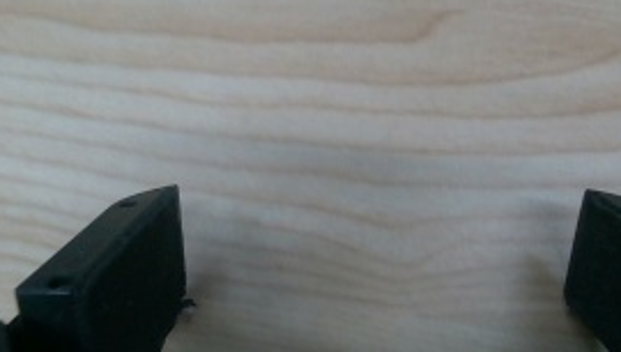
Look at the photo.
Judging by eye, the surface at (196, 72) is 133 mm from the camera.
The range from the camera to the surface at (302, 28) is 140 mm.
The surface at (33, 1) sits 148 mm from the camera.
